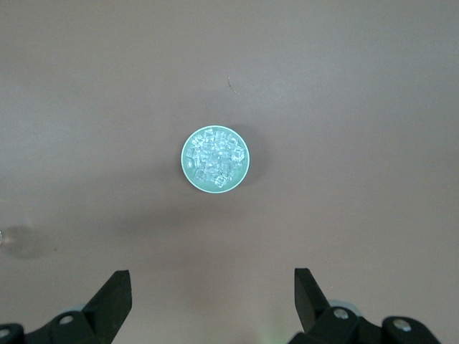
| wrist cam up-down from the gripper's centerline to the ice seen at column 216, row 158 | up by 0.04 metres |
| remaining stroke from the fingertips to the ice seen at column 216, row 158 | 0.41 metres |
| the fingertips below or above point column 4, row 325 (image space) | above |
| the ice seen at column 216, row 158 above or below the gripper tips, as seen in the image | above |
